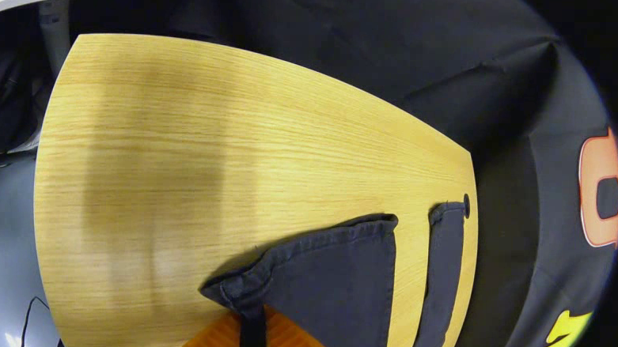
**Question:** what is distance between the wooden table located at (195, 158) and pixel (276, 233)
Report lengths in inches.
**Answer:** Close to 2.8 inches.

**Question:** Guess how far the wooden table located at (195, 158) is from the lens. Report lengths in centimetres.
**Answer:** About 12.9 centimetres.

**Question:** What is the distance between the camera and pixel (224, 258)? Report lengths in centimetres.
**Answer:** Looks like 12.6 centimetres.

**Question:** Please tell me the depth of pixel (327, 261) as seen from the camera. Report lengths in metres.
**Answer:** Roughly 0.166 metres.

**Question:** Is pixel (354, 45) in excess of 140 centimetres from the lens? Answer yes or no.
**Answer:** No

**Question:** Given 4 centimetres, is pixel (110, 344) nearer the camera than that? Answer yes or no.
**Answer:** No

